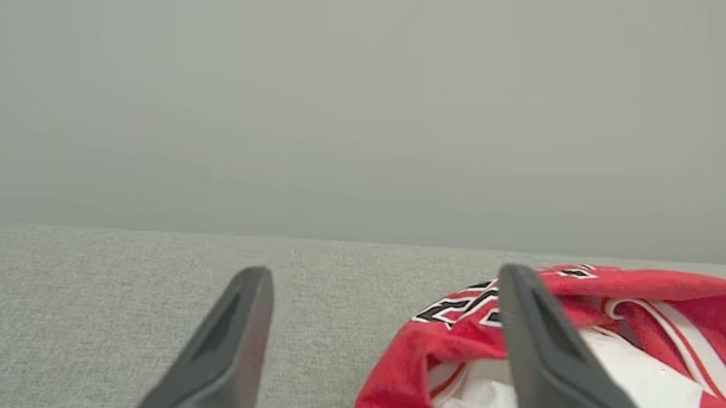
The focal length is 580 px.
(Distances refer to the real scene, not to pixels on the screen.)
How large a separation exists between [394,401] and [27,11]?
55.3cm

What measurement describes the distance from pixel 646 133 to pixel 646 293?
46.0 cm

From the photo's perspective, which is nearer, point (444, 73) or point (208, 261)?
point (208, 261)

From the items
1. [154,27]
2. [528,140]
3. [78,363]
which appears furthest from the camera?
[528,140]

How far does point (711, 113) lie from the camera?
0.650m

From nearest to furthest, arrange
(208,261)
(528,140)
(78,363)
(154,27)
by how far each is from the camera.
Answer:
(78,363) → (208,261) → (154,27) → (528,140)

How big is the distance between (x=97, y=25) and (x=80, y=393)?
0.439m

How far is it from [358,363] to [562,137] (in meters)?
0.446

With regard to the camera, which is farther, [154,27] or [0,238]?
[154,27]

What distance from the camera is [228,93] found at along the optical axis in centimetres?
62.0

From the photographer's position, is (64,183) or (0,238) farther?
(64,183)

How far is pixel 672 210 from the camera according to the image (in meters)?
0.704

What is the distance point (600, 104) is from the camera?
25.24 inches

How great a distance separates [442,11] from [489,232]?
0.879 ft

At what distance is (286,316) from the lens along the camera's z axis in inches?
13.40

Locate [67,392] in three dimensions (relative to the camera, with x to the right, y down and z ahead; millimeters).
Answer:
(-140, 89, 265)

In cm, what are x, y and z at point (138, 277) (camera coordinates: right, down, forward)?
(-14.3, 4.7, 36.3)

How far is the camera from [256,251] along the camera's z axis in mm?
421

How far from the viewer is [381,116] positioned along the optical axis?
639 mm

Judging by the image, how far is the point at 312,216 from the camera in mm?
691

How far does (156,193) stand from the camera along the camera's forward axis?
67.1cm

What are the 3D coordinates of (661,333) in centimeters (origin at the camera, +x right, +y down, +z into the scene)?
(14.4, 6.2, 27.1)

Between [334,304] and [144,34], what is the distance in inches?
15.25
